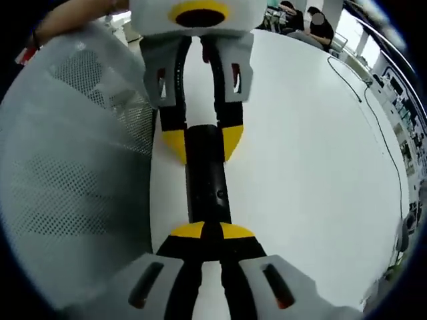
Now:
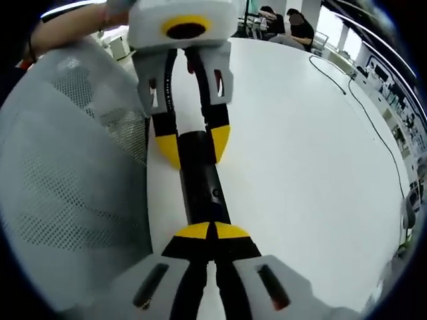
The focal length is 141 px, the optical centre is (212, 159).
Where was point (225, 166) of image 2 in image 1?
[234, 162]
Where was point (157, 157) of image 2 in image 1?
[162, 151]
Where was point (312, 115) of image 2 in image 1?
[326, 120]
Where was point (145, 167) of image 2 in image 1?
[150, 158]
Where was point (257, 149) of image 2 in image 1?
[267, 150]
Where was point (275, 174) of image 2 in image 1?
[283, 179]
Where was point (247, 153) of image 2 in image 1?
[257, 154]
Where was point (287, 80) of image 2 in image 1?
[304, 79]
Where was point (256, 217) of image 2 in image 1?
[259, 222]
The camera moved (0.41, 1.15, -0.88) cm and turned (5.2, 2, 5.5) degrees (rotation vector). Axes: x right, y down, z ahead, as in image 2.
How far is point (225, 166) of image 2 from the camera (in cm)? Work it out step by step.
In image 1: (234, 162)
Lens distortion: small
Without the rotation = (234, 162) rotated by (-5.2, -2, -5.5) degrees = (230, 173)
Shift in y = 173 - 166 = 7 px, too small to triangulate
Depth: about 16.7 cm
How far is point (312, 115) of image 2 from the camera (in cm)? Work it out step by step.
In image 1: (326, 120)
Lens distortion: too large to triangulate
Depth: about 21.7 cm
